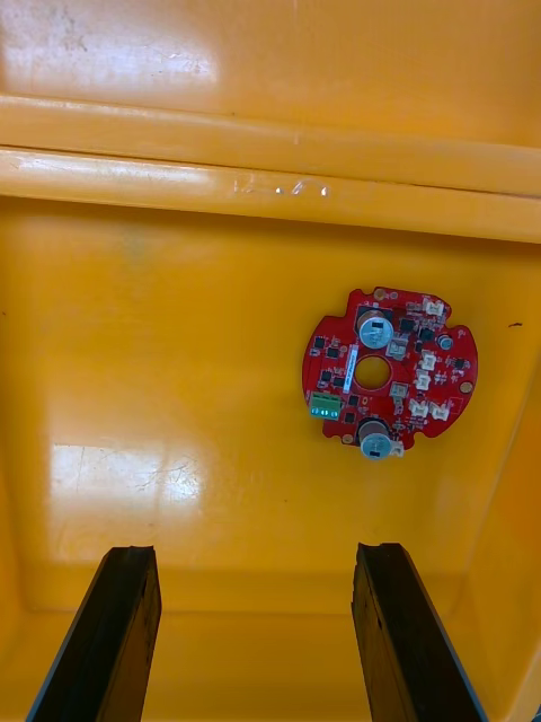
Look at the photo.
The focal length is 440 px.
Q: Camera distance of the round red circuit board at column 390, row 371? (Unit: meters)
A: 0.235
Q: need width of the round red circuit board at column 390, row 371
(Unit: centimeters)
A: 9.2
